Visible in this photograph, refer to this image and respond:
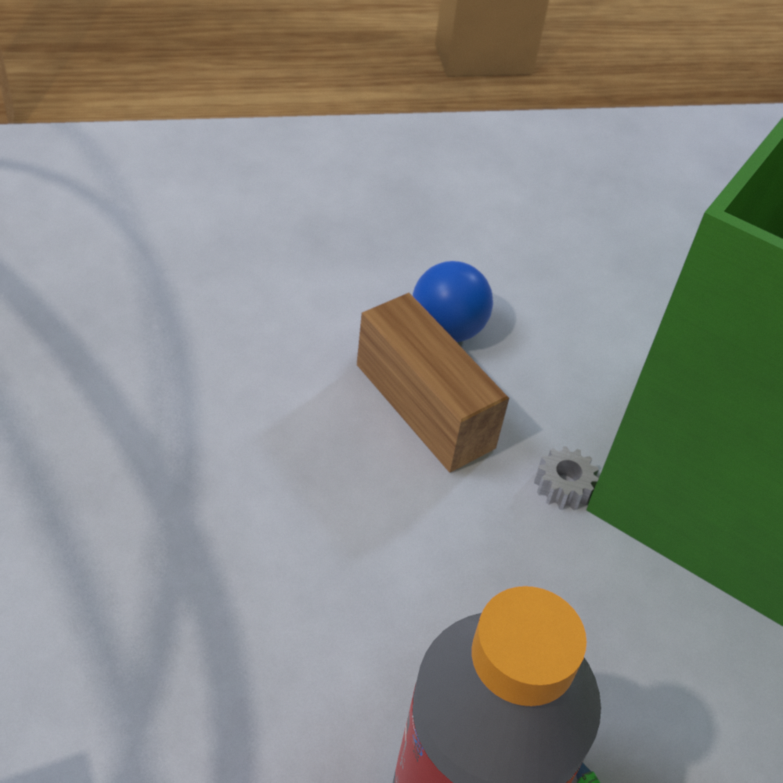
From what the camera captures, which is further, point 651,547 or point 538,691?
point 651,547

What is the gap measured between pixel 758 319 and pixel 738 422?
0.048m

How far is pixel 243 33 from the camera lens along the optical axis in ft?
6.075

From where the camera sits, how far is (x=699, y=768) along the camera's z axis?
40.2 centimetres

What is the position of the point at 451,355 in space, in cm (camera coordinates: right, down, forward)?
(2.7, -1.6, 47.7)

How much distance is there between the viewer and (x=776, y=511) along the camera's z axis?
40.8 centimetres

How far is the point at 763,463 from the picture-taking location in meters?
0.397

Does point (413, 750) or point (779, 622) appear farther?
point (779, 622)

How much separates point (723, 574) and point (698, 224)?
0.794ft

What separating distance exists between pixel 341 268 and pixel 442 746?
0.306m

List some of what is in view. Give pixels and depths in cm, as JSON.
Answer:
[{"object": "ball", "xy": [456, 297], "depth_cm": 50.6}, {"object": "gear", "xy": [561, 486], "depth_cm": 46.8}]

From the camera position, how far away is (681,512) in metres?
0.439

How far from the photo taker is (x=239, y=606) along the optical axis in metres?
0.429

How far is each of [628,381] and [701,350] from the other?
14.7cm

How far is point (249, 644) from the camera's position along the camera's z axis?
1.374 ft

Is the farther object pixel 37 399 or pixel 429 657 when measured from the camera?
pixel 37 399

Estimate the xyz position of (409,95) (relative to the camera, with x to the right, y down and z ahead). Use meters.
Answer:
(0.030, -0.489, 1.773)

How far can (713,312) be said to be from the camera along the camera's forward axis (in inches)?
14.52
